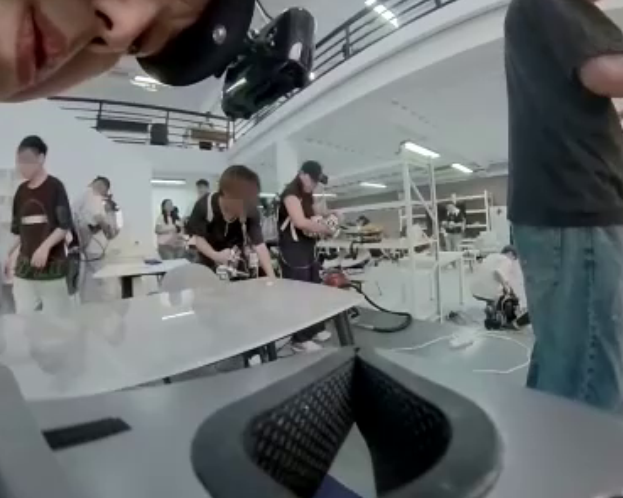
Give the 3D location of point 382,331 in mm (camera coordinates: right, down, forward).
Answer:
(585, 717, 2072)

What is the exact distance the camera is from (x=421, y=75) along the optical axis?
6.187 feet

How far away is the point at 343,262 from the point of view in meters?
3.141

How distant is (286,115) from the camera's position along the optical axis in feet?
11.117

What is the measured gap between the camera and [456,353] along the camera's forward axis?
4.851 feet

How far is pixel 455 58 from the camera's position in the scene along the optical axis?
1.551 metres

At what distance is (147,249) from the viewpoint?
3440 millimetres

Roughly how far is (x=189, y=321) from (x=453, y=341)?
1.740 meters

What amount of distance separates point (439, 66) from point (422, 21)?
17.74 inches

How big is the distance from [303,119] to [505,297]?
3319 mm

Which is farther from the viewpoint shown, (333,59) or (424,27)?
(333,59)

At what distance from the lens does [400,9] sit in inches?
79.95

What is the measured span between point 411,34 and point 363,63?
0.578 metres

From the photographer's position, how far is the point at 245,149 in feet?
15.166

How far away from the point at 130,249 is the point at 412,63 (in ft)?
13.066

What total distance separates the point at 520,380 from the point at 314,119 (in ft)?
10.800

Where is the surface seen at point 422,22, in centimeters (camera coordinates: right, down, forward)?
(88.3, -197.3, 157.0)

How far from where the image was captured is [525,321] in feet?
6.553

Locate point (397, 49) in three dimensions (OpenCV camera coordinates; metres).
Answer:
(0.732, -1.863, 1.863)
